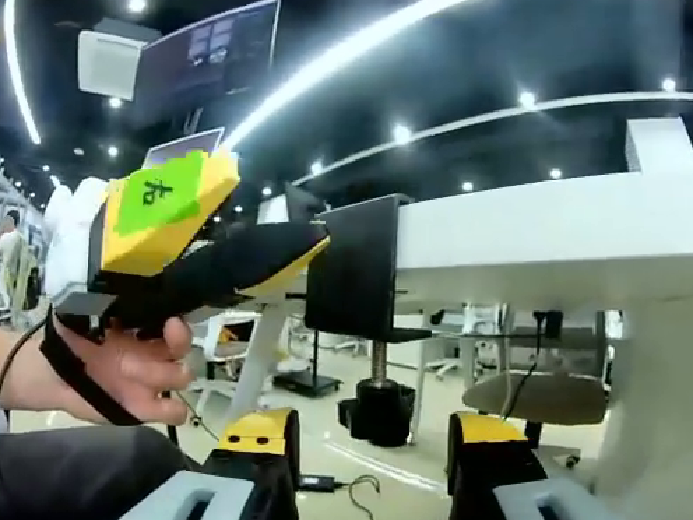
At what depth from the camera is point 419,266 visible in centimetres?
9.7

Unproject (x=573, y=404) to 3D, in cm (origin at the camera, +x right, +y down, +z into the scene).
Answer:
(61.0, 39.7, 55.2)

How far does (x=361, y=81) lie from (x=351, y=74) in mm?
139

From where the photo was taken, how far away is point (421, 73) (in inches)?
96.70

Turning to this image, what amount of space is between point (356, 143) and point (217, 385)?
3.364 m

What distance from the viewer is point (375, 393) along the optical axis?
0.374 ft

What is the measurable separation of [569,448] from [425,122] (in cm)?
344.4

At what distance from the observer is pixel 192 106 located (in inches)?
29.20

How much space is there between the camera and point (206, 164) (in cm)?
6.9

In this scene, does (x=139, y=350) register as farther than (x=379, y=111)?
No

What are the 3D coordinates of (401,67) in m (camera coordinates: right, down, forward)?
(0.492, -1.909, 2.428)

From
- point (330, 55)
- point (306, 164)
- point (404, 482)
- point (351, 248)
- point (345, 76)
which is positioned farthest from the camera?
point (306, 164)

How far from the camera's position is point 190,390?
1.420m

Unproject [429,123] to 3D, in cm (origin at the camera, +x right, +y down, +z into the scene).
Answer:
(96.6, -165.8, 318.7)

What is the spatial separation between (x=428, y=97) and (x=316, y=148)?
5.862ft

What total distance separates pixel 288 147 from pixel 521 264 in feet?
14.200

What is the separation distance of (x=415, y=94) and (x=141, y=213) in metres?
3.326

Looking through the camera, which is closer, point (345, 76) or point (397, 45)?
point (397, 45)

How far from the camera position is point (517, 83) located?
88.16 inches

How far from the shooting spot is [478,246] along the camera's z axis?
83mm

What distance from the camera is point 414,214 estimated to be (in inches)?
4.01

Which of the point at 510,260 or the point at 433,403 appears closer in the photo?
the point at 510,260

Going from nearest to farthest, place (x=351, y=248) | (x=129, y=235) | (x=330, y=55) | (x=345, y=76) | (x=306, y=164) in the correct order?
(x=129, y=235) → (x=351, y=248) → (x=330, y=55) → (x=345, y=76) → (x=306, y=164)
